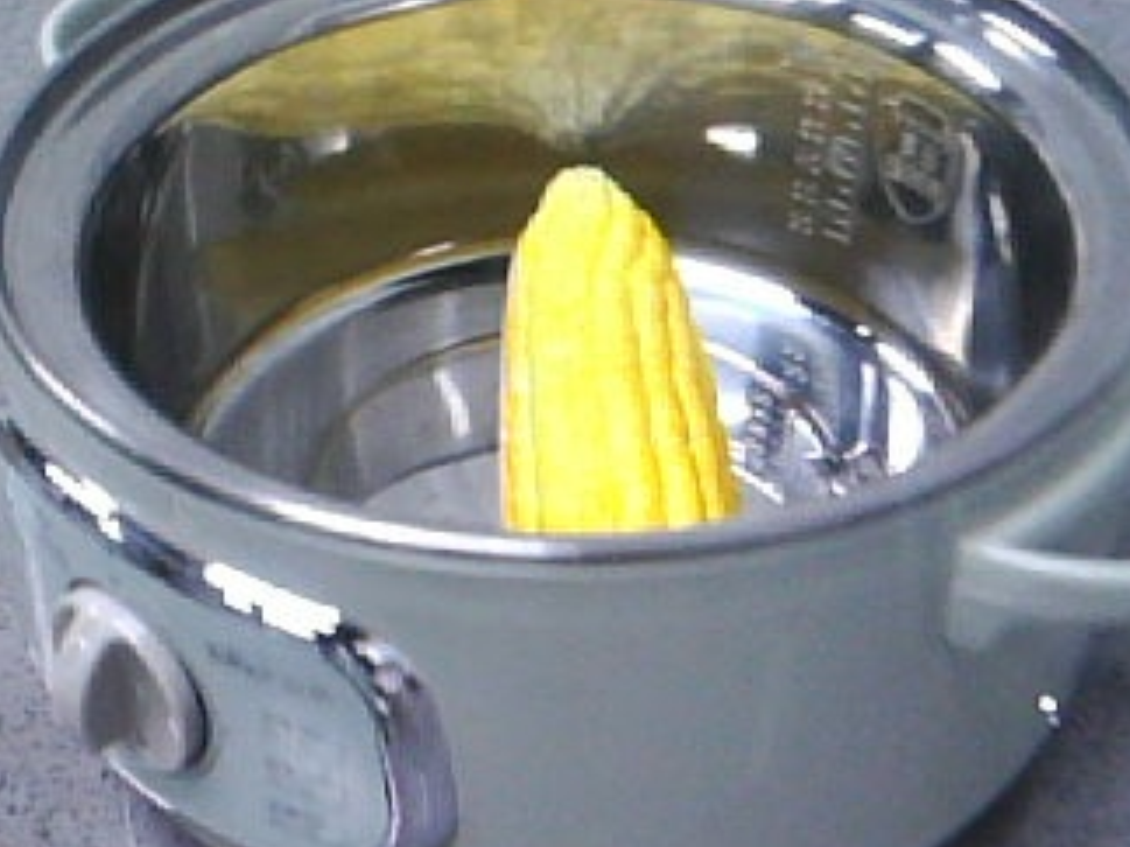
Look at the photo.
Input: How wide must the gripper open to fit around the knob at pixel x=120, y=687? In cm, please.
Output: 3.8 cm.
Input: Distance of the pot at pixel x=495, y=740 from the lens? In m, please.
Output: 0.300 m.
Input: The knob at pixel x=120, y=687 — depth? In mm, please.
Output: 322 mm.
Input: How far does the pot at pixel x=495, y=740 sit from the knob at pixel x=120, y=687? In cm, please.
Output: 7.4 cm.
